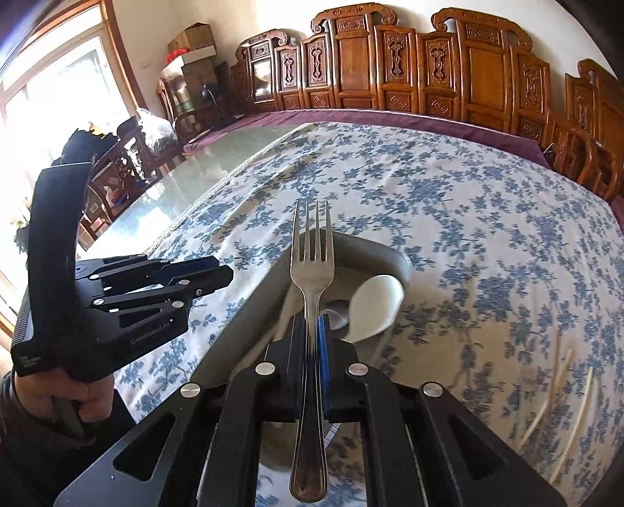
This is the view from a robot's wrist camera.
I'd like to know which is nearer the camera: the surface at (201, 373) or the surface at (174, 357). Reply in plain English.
The surface at (201, 373) is closest.

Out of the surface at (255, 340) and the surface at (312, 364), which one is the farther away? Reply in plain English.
The more distant is the surface at (255, 340).

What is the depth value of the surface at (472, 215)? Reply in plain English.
The depth is 291 mm.

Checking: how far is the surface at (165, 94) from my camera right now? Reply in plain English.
Somewhere near 1262 mm.

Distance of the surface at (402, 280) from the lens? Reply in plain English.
215 mm, roughly.

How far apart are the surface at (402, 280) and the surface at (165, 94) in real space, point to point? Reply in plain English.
Roughly 2076 mm in a straight line.

